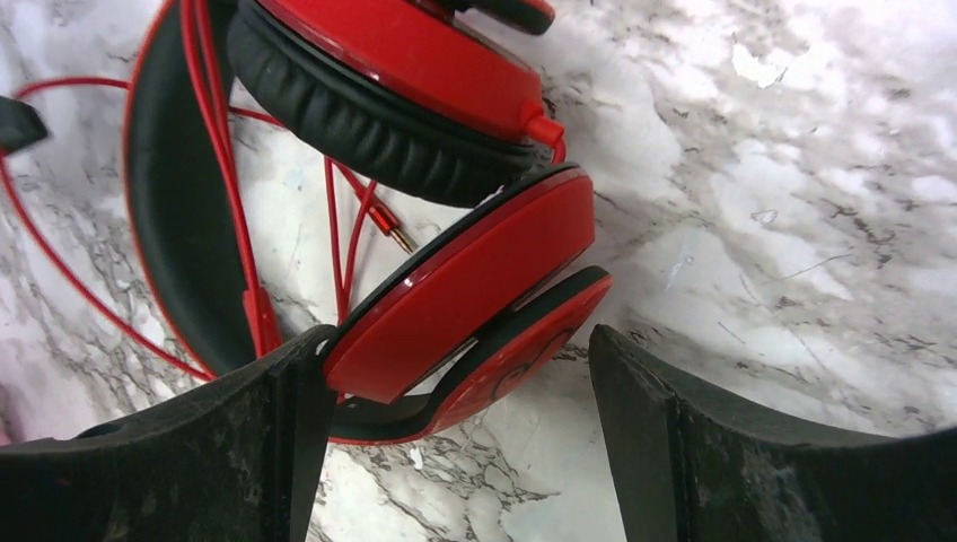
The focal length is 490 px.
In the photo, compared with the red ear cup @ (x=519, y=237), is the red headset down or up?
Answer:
Up.
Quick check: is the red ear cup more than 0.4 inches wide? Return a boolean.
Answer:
True
